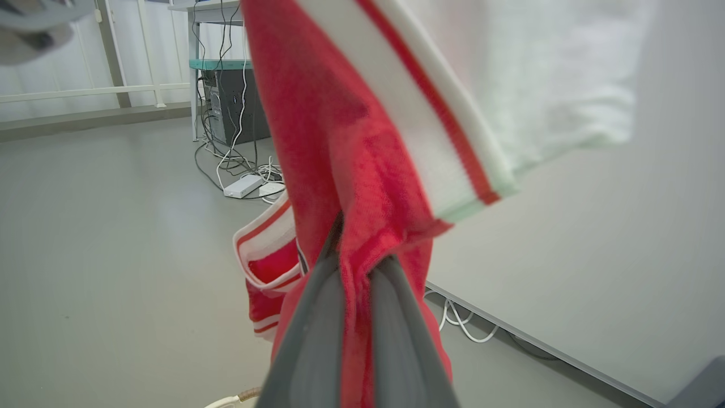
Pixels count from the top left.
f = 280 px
In the comparison between the surface at <186, 355> and the surface at <225, 171>, the closer to the camera is the surface at <186, 355>.
The surface at <495, 393> has a depth from the camera of 57.8 centimetres.
In the real scene, the surface at <495, 393> and the surface at <225, 171> are separated by 145.0 centimetres, point to point.
The surface at <158, 361> and the surface at <534, 332> are 83.2 centimetres apart.
When the surface at <222, 198> and the surface at <70, 78> are compared by camera distance, the farther is the surface at <70, 78>.
The scene depth at the surface at <534, 332> is 61.0 centimetres.
The scene depth at the surface at <158, 361> is 58.2 centimetres.
From the surface at <222, 198> to the surface at <70, 78> it is 168.6 centimetres.
